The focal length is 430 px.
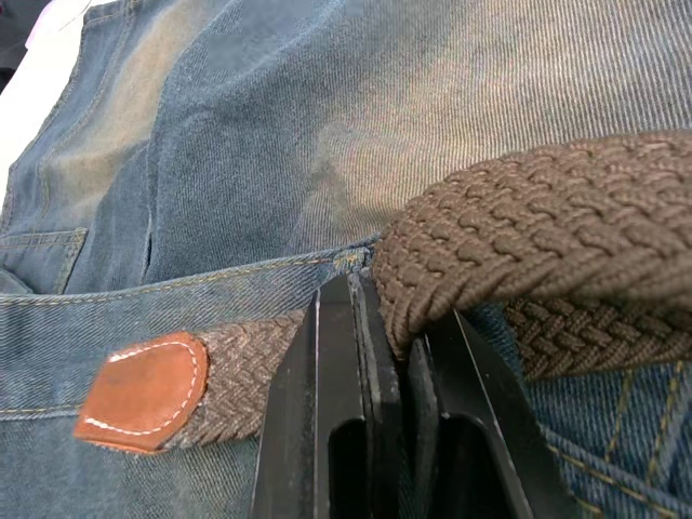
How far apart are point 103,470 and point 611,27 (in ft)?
0.543

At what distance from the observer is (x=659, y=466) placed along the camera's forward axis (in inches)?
2.76

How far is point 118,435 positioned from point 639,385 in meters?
0.109

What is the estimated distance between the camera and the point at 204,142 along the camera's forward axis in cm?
14.1

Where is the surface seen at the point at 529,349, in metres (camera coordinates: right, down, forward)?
(0.035, 0.018, 0.082)

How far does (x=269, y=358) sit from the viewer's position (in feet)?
0.313

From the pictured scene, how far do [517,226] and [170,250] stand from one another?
10.7cm

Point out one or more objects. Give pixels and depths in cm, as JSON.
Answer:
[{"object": "dark-brown woven braided belt", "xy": [541, 243], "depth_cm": 5.7}]

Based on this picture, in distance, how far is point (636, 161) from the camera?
0.061 metres

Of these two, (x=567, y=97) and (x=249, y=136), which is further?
(x=249, y=136)

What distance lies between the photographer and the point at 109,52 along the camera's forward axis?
1.033 ft

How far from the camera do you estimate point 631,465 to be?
7.2 cm

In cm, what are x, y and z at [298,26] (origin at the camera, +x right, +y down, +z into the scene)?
(-1.7, -8.1, 14.8)

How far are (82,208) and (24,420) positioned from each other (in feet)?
0.385

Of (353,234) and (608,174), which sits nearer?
(608,174)

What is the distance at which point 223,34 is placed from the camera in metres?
0.169

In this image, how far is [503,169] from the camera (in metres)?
0.069
